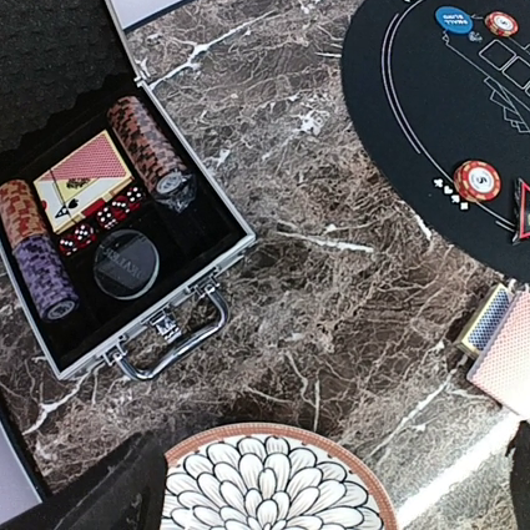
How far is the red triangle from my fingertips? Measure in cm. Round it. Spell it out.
thirty-seven centimetres

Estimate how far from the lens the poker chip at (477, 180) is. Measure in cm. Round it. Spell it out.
thirty-nine centimetres

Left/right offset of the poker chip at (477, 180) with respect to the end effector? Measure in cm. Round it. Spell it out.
fourteen centimetres to the right

